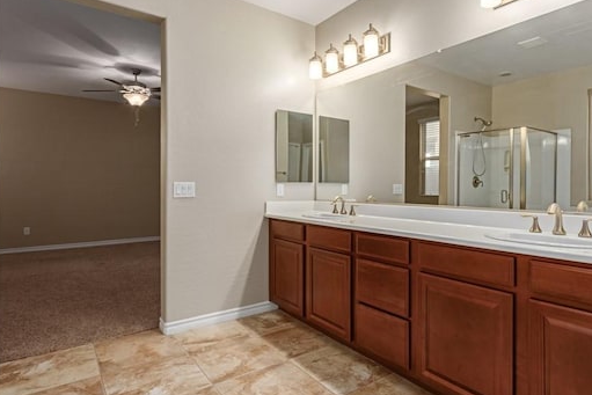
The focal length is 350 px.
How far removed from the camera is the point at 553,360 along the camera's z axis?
1.29 metres

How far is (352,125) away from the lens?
3041 millimetres

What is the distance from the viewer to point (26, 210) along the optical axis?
5651 millimetres

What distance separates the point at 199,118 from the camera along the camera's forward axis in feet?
8.77

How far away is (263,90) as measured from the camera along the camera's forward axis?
2.98 m

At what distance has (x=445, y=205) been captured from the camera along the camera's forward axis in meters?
2.29

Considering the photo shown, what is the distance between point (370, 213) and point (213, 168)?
1.29 metres

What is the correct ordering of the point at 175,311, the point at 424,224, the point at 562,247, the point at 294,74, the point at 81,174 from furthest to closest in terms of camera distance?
the point at 81,174
the point at 294,74
the point at 175,311
the point at 424,224
the point at 562,247

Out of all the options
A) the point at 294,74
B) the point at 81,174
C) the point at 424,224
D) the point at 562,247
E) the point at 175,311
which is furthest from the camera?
the point at 81,174

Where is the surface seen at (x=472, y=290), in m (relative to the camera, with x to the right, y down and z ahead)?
(0.77, 0.41, 1.55)

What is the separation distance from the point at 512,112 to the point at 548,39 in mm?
394

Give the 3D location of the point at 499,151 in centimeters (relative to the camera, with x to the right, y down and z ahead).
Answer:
(118, -27, 201)

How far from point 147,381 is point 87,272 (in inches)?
117

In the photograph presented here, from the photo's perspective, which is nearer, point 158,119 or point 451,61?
point 451,61

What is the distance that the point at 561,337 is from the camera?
127 centimetres

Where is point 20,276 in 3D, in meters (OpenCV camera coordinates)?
(-3.24, 0.92, 4.21)

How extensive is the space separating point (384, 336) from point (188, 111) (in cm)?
202

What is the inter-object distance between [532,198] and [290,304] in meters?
1.81

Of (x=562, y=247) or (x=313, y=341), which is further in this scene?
(x=313, y=341)

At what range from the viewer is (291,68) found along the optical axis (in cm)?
316

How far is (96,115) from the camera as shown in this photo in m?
6.17

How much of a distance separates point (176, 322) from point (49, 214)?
4561 millimetres

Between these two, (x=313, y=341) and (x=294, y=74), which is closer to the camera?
(x=313, y=341)
